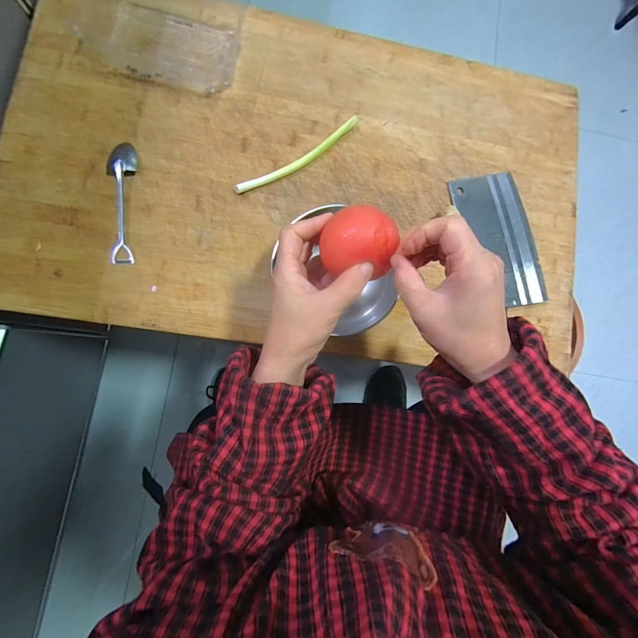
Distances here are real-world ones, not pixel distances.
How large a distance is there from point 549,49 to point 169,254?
5.238ft

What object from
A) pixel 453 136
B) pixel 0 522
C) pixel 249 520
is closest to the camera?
pixel 249 520

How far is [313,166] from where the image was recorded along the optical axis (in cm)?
42.0

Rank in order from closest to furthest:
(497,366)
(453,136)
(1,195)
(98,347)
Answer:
1. (497,366)
2. (1,195)
3. (453,136)
4. (98,347)

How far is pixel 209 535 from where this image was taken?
0.783 feet

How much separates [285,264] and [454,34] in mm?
1296

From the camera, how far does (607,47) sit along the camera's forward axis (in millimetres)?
1162

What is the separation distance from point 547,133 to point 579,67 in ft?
3.69

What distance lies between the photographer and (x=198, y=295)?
38.2 centimetres

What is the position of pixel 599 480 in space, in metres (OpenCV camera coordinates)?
(0.198, 0.114, 0.222)

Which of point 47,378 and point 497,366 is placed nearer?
point 497,366

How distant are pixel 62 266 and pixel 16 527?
1.629 ft

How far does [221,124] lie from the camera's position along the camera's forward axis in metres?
0.41

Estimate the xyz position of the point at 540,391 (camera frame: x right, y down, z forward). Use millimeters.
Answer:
(153, 50, 219)

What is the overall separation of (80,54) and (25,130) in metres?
0.12

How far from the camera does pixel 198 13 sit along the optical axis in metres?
0.42

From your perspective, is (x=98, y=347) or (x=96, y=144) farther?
(x=98, y=347)

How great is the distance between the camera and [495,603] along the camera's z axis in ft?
0.67

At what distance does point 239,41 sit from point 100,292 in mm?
380

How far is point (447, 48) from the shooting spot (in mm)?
1068

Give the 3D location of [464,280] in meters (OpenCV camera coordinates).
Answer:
(0.097, -0.025, 0.211)

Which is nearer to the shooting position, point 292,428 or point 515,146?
point 292,428

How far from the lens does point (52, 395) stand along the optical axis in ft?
1.84
